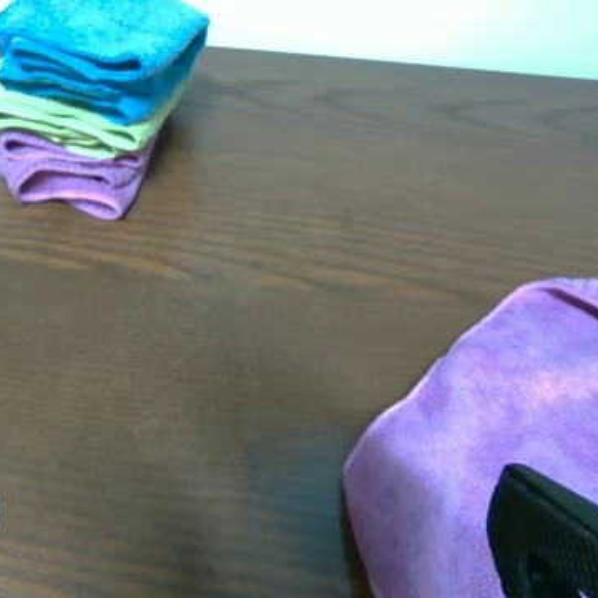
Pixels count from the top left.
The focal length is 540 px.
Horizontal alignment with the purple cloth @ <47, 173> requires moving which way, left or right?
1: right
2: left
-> 2
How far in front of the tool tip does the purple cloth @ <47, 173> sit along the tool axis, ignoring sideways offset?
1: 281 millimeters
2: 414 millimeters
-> 1
